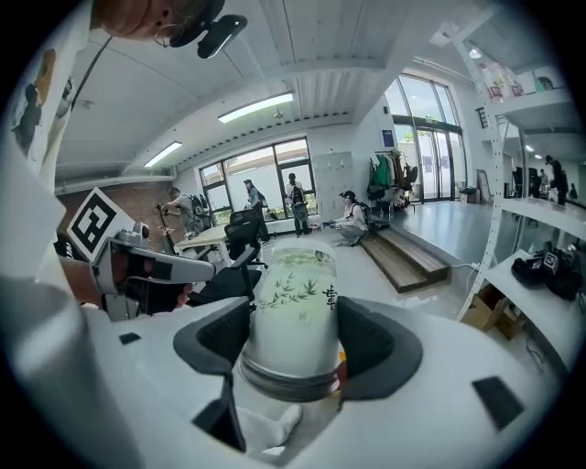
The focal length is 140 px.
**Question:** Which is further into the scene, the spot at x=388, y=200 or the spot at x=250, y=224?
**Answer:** The spot at x=388, y=200.

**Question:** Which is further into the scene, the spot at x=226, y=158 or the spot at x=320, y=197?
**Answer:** The spot at x=226, y=158.

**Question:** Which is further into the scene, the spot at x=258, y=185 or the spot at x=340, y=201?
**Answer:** The spot at x=258, y=185.

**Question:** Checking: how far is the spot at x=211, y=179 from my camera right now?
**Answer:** 408 cm.

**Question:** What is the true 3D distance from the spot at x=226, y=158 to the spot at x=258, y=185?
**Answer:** 139 cm.

